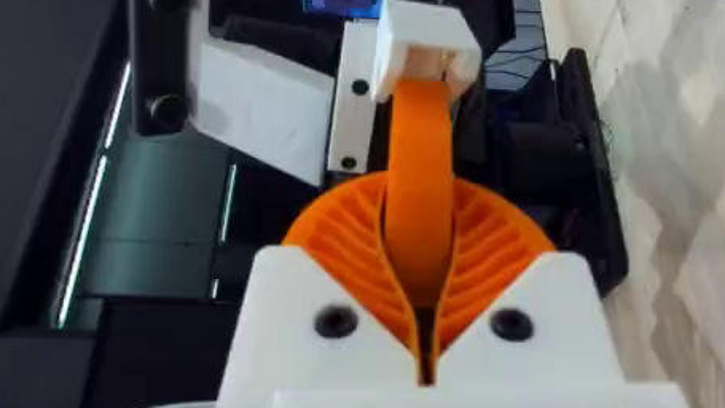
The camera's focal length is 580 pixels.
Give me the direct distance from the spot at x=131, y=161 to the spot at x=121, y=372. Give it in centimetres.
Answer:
I get 177.5 centimetres.
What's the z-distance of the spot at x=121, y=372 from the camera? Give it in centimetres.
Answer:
That's 148.8 centimetres.
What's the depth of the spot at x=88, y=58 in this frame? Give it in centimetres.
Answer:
Somewhere near 255.4 centimetres.
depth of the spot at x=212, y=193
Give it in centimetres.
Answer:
The camera is 303.9 centimetres from the spot at x=212, y=193.
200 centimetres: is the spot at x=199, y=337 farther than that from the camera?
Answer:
no
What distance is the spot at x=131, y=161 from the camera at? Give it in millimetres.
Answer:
Its depth is about 3043 millimetres.
